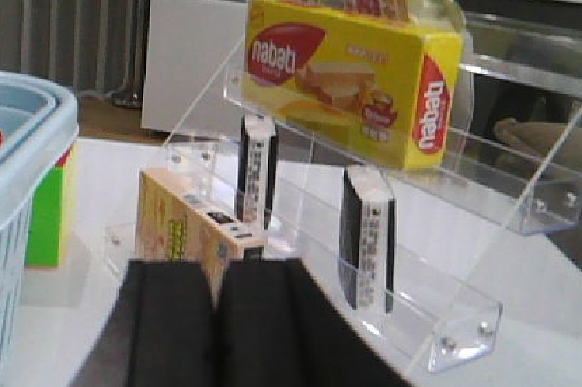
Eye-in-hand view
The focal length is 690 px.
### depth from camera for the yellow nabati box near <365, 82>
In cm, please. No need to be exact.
48 centimeters

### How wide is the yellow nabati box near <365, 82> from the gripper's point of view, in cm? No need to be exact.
9 centimeters

